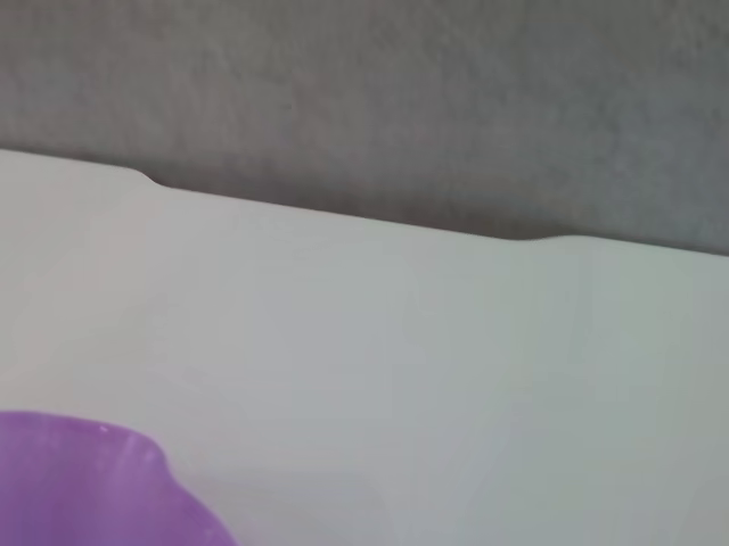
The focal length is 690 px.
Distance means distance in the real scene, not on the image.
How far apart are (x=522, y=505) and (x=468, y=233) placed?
0.297 m

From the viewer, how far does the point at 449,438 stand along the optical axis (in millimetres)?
367

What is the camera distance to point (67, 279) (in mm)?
507

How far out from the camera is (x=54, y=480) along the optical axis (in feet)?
0.963

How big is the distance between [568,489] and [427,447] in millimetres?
72

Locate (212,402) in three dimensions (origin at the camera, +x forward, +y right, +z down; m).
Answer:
(0.393, -0.091, 0.073)

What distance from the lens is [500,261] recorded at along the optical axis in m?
0.519

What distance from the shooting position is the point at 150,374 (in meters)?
0.413

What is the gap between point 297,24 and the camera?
53.9cm

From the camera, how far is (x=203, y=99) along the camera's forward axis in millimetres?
610

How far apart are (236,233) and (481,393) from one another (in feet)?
0.851

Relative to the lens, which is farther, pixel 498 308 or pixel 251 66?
pixel 251 66

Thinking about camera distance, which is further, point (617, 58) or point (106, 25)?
point (106, 25)

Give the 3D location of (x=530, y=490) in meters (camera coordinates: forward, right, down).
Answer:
(0.337, 0.077, 0.105)

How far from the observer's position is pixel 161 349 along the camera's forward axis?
43.4 cm

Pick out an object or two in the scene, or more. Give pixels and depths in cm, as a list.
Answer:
- grey wall (366, 92): 54.9 cm
- plate (92, 485): 28.9 cm

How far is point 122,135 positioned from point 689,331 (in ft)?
1.724

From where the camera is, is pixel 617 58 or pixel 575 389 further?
pixel 617 58
